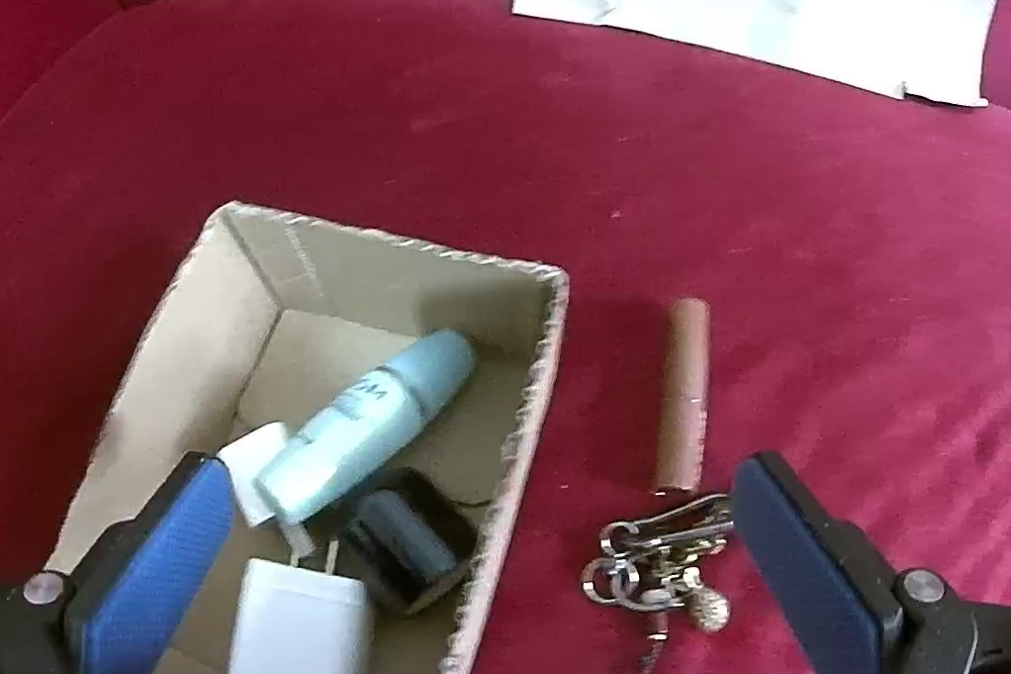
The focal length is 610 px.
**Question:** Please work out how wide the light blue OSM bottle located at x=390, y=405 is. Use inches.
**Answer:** Probably around 1.0 inches.

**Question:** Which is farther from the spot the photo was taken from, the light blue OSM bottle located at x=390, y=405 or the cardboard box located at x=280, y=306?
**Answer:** The cardboard box is farther.

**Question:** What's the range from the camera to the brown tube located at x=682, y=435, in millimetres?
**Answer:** Roughly 196 millimetres from the viewpoint.

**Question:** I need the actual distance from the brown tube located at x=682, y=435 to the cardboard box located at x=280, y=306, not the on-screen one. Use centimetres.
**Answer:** Close to 16.3 centimetres.

